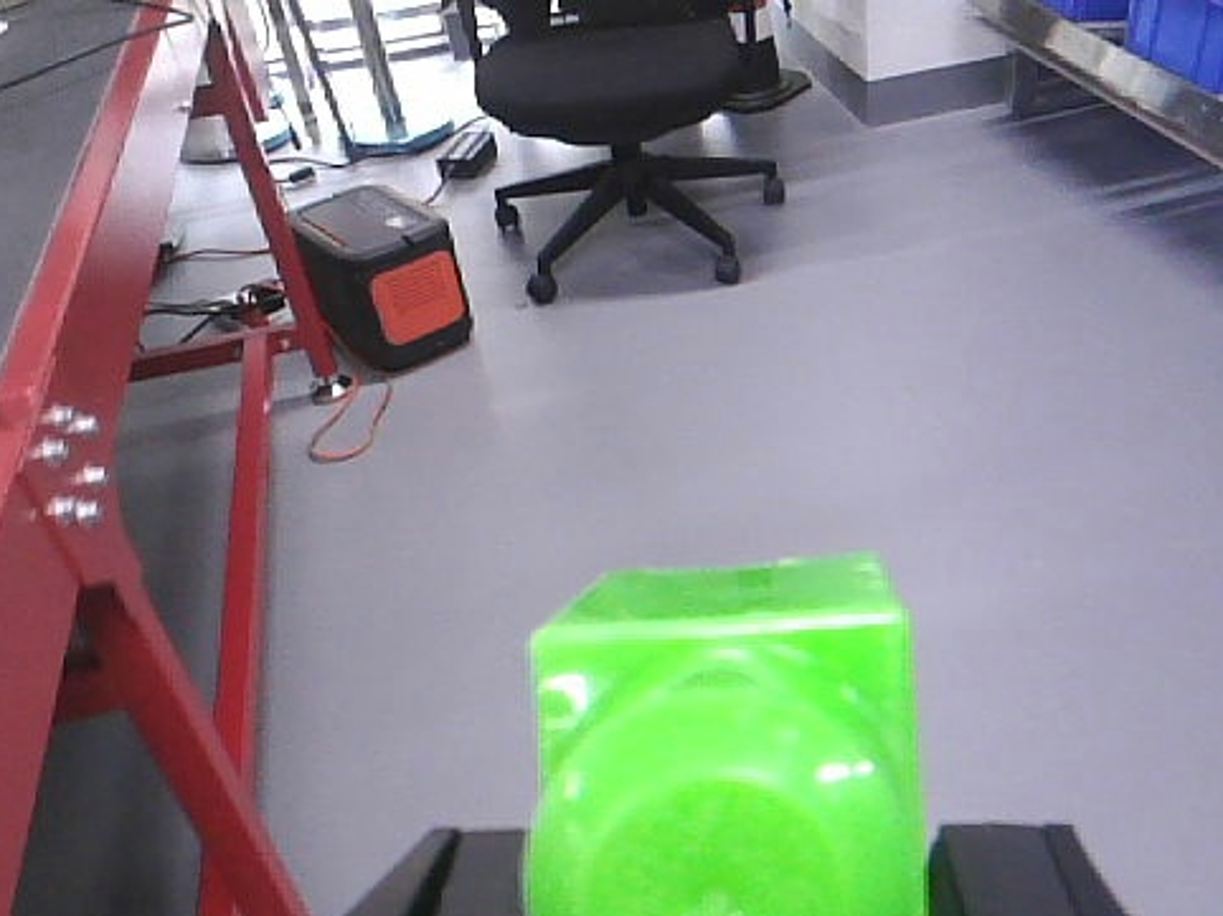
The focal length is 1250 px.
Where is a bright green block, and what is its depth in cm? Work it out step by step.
Position in the image: (721, 765)
Endpoints: (523, 903), (926, 882)
Apparent size = sqrt((926 - 523)**2 + (903 - 882)**2) = 404 px
Real size ~ 2.8 cm
Distance from the camera = focal length * real size / apparent size = 1250 * 2.8 / 404 = 8.7 cm
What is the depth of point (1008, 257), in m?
2.485
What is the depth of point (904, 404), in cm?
212.5
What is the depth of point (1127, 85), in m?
2.299
